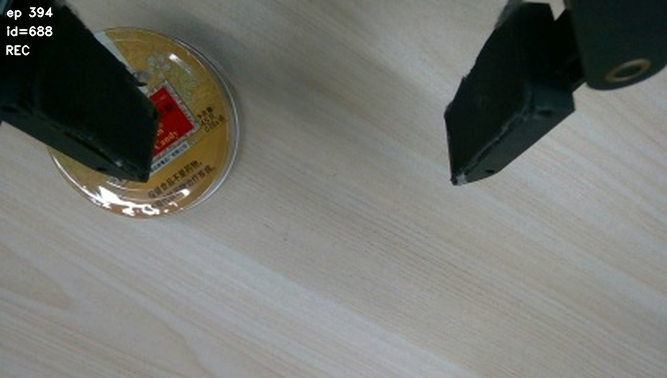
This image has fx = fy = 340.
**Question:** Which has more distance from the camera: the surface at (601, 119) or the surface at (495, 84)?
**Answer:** The surface at (601, 119) is the farther one.

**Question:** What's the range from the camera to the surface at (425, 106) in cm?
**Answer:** Around 14.9 cm.

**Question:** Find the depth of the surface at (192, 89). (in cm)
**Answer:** I'd say 12.4 cm.

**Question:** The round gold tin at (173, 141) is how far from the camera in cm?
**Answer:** Somewhere near 12.7 cm.

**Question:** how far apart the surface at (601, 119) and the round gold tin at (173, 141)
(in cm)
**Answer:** Straight line: 18.1 cm.

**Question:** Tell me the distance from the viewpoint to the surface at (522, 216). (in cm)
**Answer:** 15.9 cm, roughly.

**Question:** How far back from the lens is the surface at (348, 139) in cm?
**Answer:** Roughly 15.1 cm.

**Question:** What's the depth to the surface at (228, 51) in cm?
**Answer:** About 14.4 cm from the camera.

